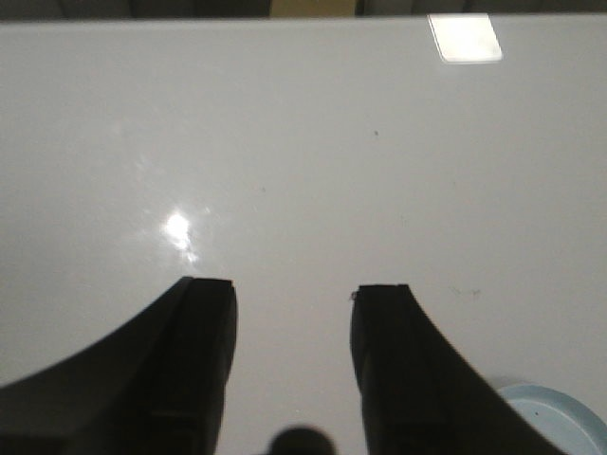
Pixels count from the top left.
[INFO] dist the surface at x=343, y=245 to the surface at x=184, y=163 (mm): 201
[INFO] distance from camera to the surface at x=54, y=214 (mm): 479
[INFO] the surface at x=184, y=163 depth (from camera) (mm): 524
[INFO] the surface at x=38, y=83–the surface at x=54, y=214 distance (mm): 169
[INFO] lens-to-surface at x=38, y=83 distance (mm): 540
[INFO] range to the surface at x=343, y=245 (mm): 509
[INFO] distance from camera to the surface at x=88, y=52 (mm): 567
